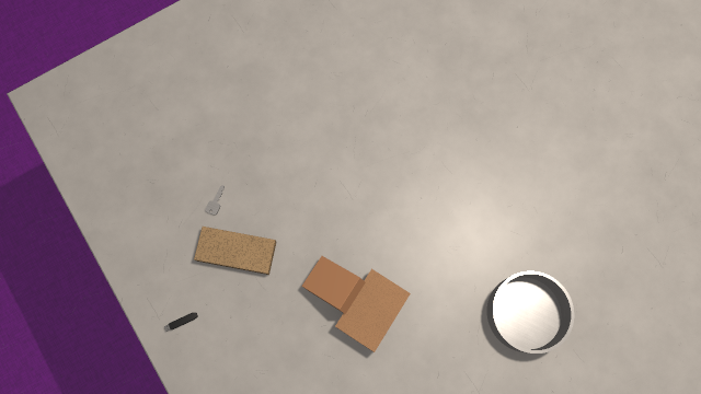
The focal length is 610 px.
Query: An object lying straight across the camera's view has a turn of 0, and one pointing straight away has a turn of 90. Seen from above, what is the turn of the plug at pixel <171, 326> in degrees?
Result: 25 degrees
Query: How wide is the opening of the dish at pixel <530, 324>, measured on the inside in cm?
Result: 10.1 centimeters
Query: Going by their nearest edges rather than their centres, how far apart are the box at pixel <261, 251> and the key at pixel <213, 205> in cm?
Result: 2.1 centimeters
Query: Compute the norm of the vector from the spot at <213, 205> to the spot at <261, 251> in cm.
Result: 10.3 centimeters
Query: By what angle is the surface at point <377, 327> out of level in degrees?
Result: 0 degrees
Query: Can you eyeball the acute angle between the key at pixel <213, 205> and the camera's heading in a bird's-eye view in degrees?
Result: 22 degrees
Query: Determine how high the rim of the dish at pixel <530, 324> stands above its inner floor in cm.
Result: 3.6 centimeters
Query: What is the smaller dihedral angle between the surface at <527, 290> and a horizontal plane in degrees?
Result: 0 degrees
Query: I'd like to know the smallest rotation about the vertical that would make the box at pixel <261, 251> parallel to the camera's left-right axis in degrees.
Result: 11 degrees
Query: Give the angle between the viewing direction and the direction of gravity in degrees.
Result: 14 degrees
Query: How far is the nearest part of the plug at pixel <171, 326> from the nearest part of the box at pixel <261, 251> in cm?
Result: 7.0 centimeters
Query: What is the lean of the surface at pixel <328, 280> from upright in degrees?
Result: 63 degrees
